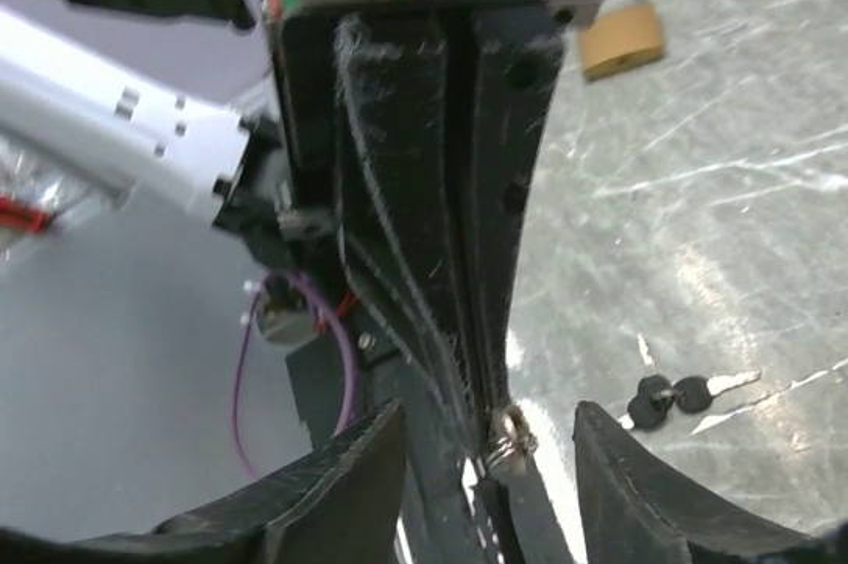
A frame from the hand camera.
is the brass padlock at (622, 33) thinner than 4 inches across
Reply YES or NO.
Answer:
YES
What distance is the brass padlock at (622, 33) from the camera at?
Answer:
49.6 centimetres
